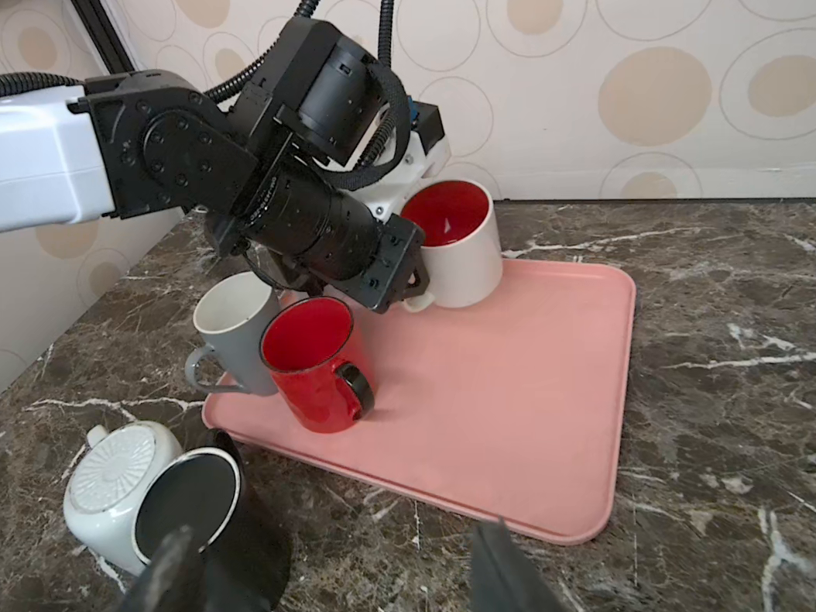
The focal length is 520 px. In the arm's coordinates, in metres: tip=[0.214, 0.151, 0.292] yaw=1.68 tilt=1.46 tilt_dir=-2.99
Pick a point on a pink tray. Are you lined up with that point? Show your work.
Pink tray: at (503, 416)
Going straight down, the gripper lands: below the image
Gap right in the image ≈ 0.053 m
Gap up in the image ≈ 0.245 m
Image right, in the arm's axes = (cos(yaw), sin(yaw)) = (cos(1.68), sin(1.68)) = (-0.109, 0.994)
Image up, in the arm's axes = (-sin(yaw), cos(yaw)) = (-0.994, -0.109)
Move = gap right × image right + gap up × image up = 0.053 × (-0.109, 0.994) + 0.245 × (-0.994, -0.109) = (-0.249, 0.026) m
Target = tip + move = (0.214, 0.151) + (-0.249, 0.026) = (-0.035, 0.177) m
Length of the move = √((-0.249)² + 0.026²) = 0.250 m
Lined up (within 0.02 m)? 0.250 ≥ 0.02, so no
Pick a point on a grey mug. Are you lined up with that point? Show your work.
Grey mug: at (238, 328)
Going straight down, the gripper lands: below the image
Gap right in the image ≈ -0.153 m
Gap up in the image ≈ 0.306 m
Image right, in the arm's axes = (cos(yaw), sin(yaw)) = (cos(1.68), sin(1.68)) = (-0.109, 0.994)
Image up, in the arm's axes = (-sin(yaw), cos(yaw)) = (-0.994, -0.109)
Move = gap right × image right + gap up × image up = -0.153 × (-0.109, 0.994) + 0.306 × (-0.994, -0.109) = (-0.287, -0.185) m
Target = tip + move = (0.214, 0.151) + (-0.287, -0.185) = (-0.073, -0.034) m
Length of the move = √((-0.287)² + (-0.185)²) = 0.341 m
Lined up (within 0.02 m)? 0.341 ≥ 0.02, so no
